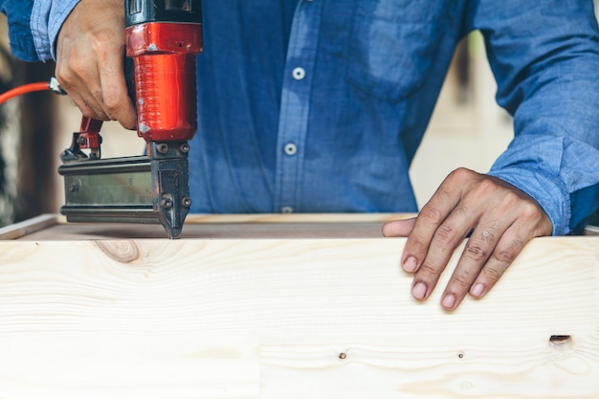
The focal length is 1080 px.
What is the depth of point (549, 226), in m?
1.193
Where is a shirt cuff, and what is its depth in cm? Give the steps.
Location: (542, 193)
Edges: (501, 167), (569, 217)
Apparent size = √((569 − 501)² + (217 − 167)²) = 84 px
Actual size ≈ 9.5 cm
Depth = focal length × actual size / apparent size = 1080 × 9.5 / 84 = 122.1 cm
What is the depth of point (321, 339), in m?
1.160
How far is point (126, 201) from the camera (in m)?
1.252
